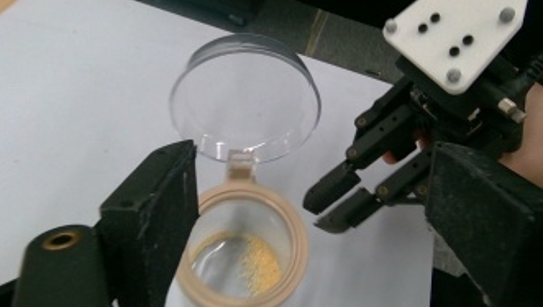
Estimate how far from the lens the little yellow powder located at [246, 260] is. Answer in centimetres.

29.3 cm

What depth would a depth sensor at the camera report for pixel [210, 135], in centimetres?

20.4 cm

Work out which of pixel [394, 189] and pixel [251, 273] is closer to the camera.

Pixel [394, 189]

Tell me the distance between pixel [312, 105] and pixel [394, 189]. Answer in centimetres.

6.8 cm

From pixel [251, 273], how far is the little yellow powder located at [246, 260], in centimetres?

1.1 cm

